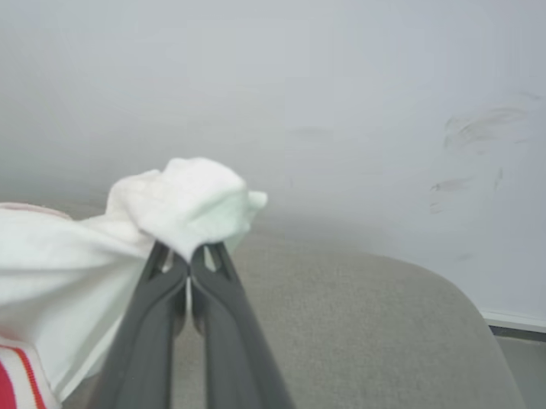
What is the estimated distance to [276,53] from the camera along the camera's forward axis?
0.421 m

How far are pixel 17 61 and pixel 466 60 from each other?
0.510 meters

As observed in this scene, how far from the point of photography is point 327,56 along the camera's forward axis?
43.0 centimetres

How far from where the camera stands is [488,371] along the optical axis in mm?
400

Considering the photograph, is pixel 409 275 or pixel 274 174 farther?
pixel 274 174

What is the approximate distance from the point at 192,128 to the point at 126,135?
92 mm

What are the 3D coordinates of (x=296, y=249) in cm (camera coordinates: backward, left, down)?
(-43.2, -2.4, 5.0)

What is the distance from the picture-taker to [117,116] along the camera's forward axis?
1.502 ft

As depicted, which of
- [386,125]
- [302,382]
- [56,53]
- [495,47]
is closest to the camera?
[302,382]

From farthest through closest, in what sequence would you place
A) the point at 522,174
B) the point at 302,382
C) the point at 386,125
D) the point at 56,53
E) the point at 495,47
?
the point at 522,174, the point at 386,125, the point at 495,47, the point at 56,53, the point at 302,382

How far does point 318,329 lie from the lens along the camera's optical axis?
0.361m

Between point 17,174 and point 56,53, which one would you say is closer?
point 56,53

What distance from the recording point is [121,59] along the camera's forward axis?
40.6 centimetres

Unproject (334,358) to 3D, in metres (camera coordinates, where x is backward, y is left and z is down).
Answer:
(-0.345, -0.052, 0.134)

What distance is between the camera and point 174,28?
0.389m

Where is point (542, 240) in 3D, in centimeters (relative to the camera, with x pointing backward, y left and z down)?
(-65.8, -40.2, 5.5)

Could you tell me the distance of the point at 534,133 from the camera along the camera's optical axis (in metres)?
0.518

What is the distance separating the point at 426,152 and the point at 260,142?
0.211 metres

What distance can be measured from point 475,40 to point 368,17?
11.5 cm

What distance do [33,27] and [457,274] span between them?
2.431 ft

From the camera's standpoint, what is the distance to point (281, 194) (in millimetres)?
570

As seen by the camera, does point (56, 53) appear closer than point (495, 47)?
Yes

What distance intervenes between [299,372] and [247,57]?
0.324 metres
